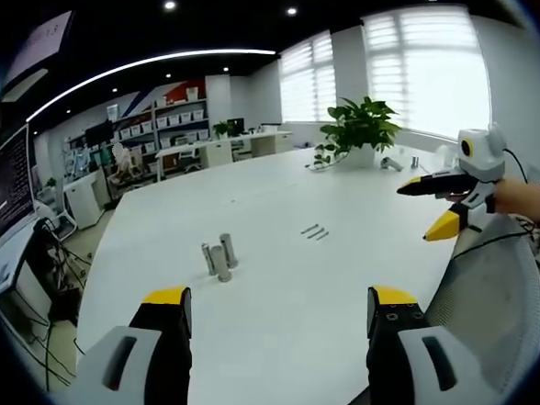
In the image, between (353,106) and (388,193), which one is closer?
(388,193)

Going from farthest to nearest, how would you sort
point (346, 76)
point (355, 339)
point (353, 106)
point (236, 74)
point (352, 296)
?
point (236, 74) > point (346, 76) > point (353, 106) > point (352, 296) > point (355, 339)

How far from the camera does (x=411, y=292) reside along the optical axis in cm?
22.5

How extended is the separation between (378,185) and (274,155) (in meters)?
0.79

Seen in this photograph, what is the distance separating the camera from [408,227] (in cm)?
39.0

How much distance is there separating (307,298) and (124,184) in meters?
4.39

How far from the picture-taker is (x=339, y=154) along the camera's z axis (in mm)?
875

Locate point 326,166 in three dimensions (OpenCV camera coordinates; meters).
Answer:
(0.277, -0.177, 0.916)

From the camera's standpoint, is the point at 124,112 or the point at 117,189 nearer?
the point at 117,189

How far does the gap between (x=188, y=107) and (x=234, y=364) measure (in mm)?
5467

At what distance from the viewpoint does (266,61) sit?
403.8 centimetres

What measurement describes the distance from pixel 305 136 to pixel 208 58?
341.9cm

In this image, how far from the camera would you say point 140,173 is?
363.0cm

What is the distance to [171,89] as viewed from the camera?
13.727 ft

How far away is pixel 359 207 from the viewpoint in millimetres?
515

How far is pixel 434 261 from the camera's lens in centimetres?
26.8

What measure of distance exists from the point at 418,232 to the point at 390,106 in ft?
7.87

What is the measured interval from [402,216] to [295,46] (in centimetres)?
427.0

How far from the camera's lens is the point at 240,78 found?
485.4 centimetres

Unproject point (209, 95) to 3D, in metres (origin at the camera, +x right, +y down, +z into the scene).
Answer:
(-1.669, -2.922, 4.575)

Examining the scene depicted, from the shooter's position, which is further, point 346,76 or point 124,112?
point 124,112

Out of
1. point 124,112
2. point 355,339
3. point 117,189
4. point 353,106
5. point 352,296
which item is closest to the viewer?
point 355,339

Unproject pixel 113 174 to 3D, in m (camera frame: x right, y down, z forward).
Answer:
(-3.654, -0.672, 3.393)
